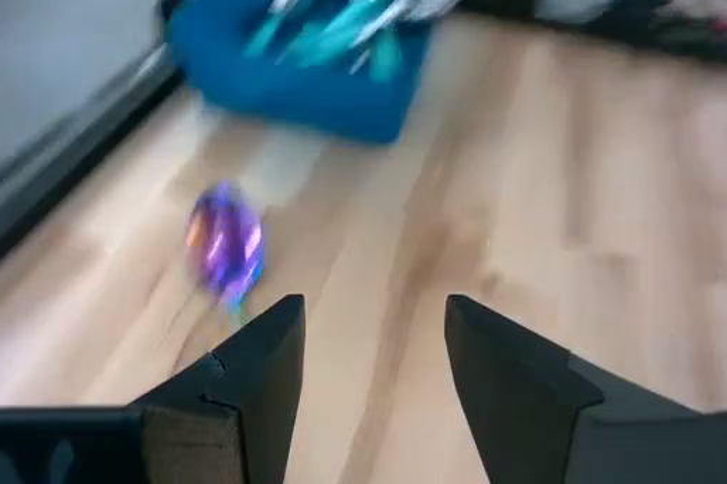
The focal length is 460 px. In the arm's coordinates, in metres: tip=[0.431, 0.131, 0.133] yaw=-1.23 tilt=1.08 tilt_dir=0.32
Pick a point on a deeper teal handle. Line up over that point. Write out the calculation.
Deeper teal handle: pixel (263, 38)
Spot straight below the gripper: (348, 471)
Offset right in the picture ~ -0.074 m
Offset up in the picture ~ 0.356 m
Picture right, in the arm's axes = (cos(yaw), sin(yaw)) = (cos(-1.23), sin(-1.23)) = (0.334, -0.942)
Picture up, in the arm's axes = (-sin(yaw), cos(yaw)) = (0.942, 0.334)
Move = offset right * picture right + offset up * picture up = -0.074 * (0.334, -0.942) + 0.356 * (0.942, 0.334) = (0.311, 0.189) m
Goal = tip + move = (0.431, 0.131) + (0.311, 0.189) = (0.742, 0.320) m
Distance to move = sqrt(0.311**2 + 0.189**2) = 0.364 m
Already lined up (within 0.02 m)? 0.364 >= 0.02, so no
